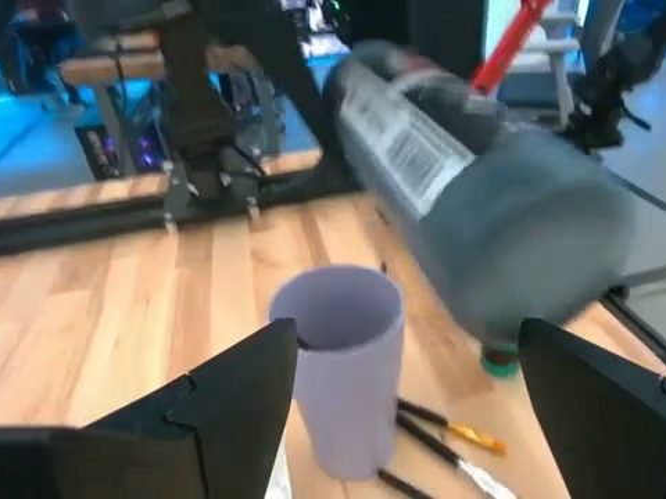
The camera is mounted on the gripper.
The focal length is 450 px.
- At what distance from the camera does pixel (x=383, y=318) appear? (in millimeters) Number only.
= 273
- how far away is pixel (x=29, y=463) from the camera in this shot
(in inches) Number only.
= 1.4
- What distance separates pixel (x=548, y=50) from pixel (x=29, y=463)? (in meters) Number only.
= 2.090
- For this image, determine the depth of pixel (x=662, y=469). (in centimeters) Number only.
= 5.9
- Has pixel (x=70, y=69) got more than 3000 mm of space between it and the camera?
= Nope
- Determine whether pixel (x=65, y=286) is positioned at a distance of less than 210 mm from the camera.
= Nope
